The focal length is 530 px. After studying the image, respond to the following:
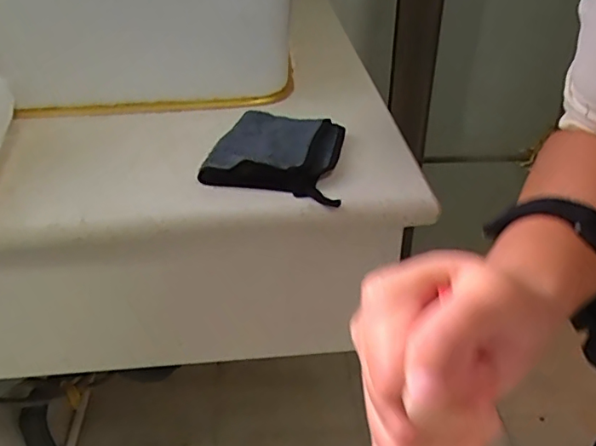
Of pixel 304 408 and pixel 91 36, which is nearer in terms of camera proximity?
pixel 91 36

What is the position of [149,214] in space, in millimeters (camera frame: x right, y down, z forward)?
(-118, -7, 425)

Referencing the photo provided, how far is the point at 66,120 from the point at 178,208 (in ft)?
0.695

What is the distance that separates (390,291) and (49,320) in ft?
1.314

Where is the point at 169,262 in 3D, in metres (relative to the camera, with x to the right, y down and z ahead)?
(-0.110, 0.034, 0.461)

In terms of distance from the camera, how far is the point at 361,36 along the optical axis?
1.195m

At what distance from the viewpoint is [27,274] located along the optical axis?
0.469 metres

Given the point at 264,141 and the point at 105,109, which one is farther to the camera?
the point at 105,109

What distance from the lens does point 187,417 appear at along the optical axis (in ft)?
3.619

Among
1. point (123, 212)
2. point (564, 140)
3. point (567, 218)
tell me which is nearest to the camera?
point (567, 218)

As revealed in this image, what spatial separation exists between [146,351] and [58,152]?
8.24 inches

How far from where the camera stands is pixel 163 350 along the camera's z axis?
20.88 inches

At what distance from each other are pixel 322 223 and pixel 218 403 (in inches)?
32.60

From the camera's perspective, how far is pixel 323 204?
42.6 centimetres

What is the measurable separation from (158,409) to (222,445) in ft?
0.494

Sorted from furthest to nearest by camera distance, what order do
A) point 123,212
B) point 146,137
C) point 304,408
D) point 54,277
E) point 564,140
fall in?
point 304,408 > point 146,137 > point 54,277 > point 123,212 > point 564,140

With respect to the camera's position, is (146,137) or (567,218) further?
(146,137)

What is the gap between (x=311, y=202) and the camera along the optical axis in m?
0.429

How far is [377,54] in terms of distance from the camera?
1.235 metres

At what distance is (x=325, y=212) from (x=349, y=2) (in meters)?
0.873

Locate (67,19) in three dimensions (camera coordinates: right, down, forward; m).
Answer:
(-0.204, -0.181, 0.474)

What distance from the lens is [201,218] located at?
0.427 m

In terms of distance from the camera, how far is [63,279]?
0.479 m
